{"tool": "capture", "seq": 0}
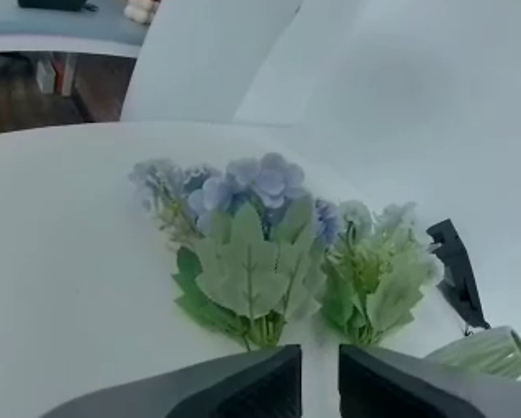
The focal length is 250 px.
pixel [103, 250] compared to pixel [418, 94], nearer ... Pixel [103, 250].
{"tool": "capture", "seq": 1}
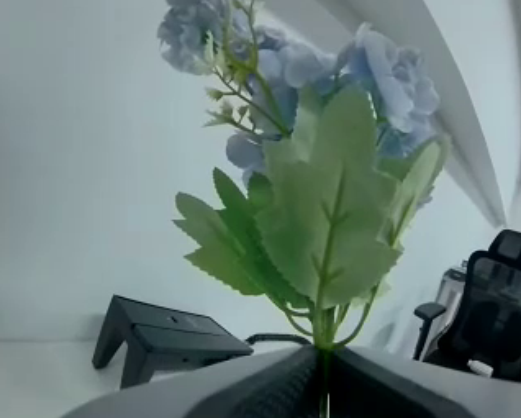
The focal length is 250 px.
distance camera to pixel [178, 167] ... 0.370 meters.
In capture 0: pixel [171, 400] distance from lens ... 0.062 meters.
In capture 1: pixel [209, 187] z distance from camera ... 0.401 meters.
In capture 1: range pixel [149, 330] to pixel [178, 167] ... 0.221 meters.
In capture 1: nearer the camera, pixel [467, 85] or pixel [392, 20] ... Pixel [392, 20].
